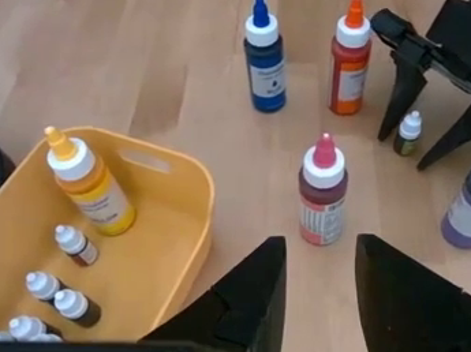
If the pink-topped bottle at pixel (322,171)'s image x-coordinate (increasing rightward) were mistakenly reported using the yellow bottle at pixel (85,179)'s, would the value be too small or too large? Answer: too small
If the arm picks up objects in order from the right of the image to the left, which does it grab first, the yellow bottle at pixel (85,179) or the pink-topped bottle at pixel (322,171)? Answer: the pink-topped bottle
